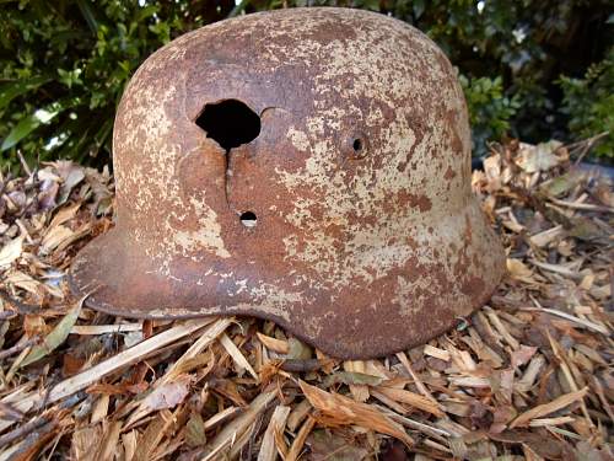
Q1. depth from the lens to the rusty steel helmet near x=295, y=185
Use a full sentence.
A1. The rusty steel helmet near x=295, y=185 appears at a camera distance of 497 millimetres.

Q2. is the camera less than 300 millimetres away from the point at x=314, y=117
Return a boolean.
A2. false

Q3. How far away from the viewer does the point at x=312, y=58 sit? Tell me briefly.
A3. The camera depth at the point at x=312, y=58 is 497 millimetres.

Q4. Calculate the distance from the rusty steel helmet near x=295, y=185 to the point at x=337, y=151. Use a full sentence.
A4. The rusty steel helmet near x=295, y=185 and the point at x=337, y=151 sit about 35 millimetres from each other.

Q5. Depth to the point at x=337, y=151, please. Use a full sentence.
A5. The point at x=337, y=151 has a depth from the camera of 492 millimetres.

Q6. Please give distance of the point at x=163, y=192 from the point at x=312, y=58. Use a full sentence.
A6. The point at x=312, y=58 lies at a distance from the point at x=163, y=192 of about 134 millimetres.

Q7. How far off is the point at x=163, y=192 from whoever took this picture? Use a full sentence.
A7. The range from the camera to the point at x=163, y=192 is 516 millimetres.

